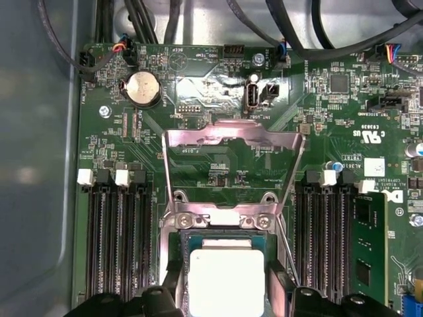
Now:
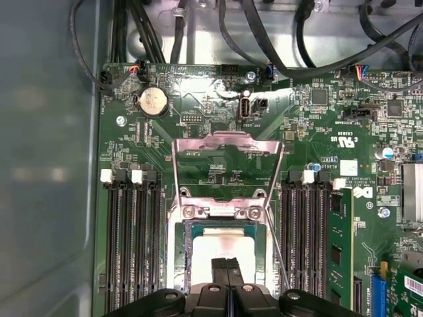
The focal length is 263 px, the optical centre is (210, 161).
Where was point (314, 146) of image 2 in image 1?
[334, 142]
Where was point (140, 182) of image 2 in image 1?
[126, 184]
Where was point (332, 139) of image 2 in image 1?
[355, 133]
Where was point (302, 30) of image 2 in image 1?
[319, 6]
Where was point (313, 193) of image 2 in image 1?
[334, 198]
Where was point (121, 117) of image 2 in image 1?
[105, 107]
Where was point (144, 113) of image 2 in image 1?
[132, 102]
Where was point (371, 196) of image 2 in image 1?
[401, 201]
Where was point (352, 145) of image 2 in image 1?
[378, 141]
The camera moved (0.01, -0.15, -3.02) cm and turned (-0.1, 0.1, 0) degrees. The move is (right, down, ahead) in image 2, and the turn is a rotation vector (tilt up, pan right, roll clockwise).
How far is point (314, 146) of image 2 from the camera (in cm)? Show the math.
Match in image 1: (334, 142)
Lens distortion: small
Without the rotation = (334, 142) rotated by (0.1, -0.1, 0) degrees = (333, 142)
Shift in x = 333 − 314 = 19 px
Pixels from centre = 333 − 210 = 123 px
Depth = (focal length × move right − pixels from centre × move ahead) / shift = (263 × 0.01 − 123 × (-3.02)) / 19 = (2.63 − (-371.46)) / 19 = 374.09 / 19 = 19.7 cm
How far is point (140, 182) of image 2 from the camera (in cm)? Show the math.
Match in image 1: (126, 184)
Lens distortion: small
Without the rotation = (126, 184) rotated by (0.1, -0.1, 0) degrees = (126, 184)
Shift in x = 126 − 140 = -14 px
Pixels from centre = 126 − 210 = -84 px
Depth = (focal length × move right − pixels from centre × move ahead) / shift = (263 × 0.01 − (-84) × (-3.02)) / (-14) = (2.63 − 253.68) / (-14) = -251.05 / (-14) = 17.9 cm
